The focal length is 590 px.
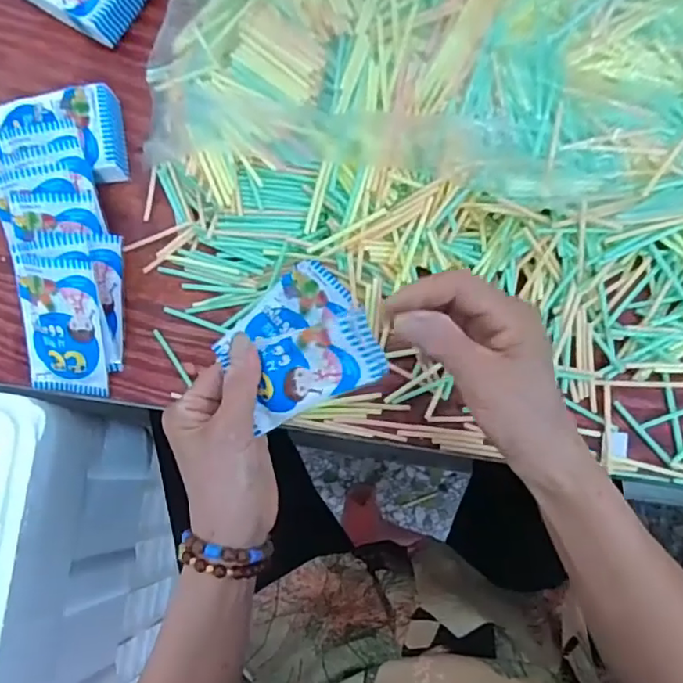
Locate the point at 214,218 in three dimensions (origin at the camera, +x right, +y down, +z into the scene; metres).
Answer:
(-0.098, -0.090, 0.465)

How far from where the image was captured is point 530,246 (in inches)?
17.37

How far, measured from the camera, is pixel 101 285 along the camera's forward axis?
1.512 feet

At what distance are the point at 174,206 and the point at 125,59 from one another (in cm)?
14.4

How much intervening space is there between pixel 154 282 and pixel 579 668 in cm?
42.6

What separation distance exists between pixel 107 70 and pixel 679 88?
1.411 ft

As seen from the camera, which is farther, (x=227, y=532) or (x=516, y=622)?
(x=516, y=622)

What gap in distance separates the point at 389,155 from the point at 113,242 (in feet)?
0.71

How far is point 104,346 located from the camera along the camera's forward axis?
0.45 meters

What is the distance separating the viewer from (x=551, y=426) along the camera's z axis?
0.32 m

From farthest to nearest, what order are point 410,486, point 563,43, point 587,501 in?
1. point 410,486
2. point 563,43
3. point 587,501

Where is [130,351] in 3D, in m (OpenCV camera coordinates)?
(-0.171, 0.010, 0.471)

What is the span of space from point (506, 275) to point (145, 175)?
0.955ft

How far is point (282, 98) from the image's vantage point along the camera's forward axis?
0.45 m

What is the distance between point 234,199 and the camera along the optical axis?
0.45m

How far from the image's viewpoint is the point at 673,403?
42.8 centimetres

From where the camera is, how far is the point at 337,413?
0.44m

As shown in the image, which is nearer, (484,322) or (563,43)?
(484,322)

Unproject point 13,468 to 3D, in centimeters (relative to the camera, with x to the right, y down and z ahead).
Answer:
(-25.0, 9.7, 42.5)

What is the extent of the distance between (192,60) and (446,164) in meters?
0.21

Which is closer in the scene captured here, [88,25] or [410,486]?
[88,25]

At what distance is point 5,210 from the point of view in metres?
0.46

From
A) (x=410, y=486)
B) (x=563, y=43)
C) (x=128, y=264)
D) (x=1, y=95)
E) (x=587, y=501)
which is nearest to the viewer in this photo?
(x=587, y=501)
